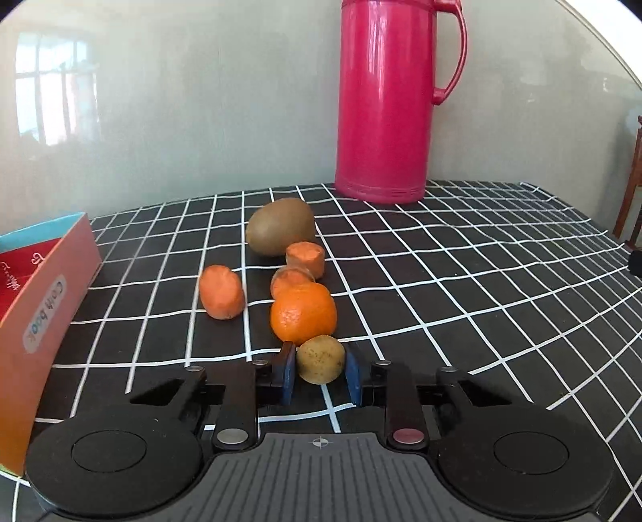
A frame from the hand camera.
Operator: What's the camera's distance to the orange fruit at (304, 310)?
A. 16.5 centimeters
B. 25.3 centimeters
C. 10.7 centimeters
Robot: A. 16.5 centimeters
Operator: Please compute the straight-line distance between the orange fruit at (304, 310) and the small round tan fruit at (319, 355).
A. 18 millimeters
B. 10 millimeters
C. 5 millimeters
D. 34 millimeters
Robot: D. 34 millimeters
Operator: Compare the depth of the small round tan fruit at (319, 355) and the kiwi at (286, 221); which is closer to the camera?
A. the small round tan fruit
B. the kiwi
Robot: A. the small round tan fruit
